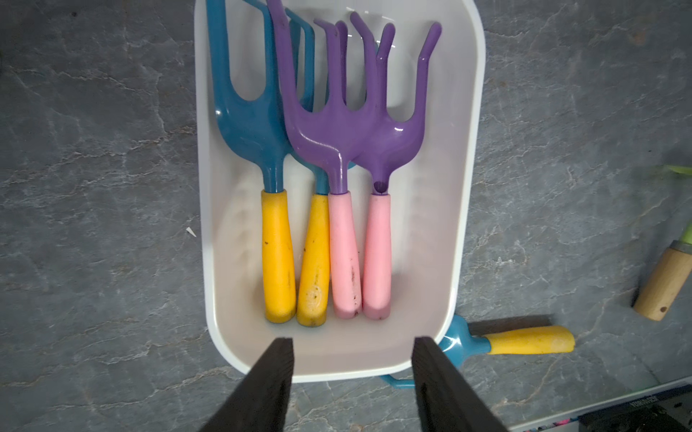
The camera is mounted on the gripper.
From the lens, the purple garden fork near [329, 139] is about 16.5cm away.
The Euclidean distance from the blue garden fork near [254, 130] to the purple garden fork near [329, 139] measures 4.7cm.
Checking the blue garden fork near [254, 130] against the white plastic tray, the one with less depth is the blue garden fork.
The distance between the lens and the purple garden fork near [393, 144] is 18.2cm.
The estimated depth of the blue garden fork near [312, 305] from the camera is 19.2cm.
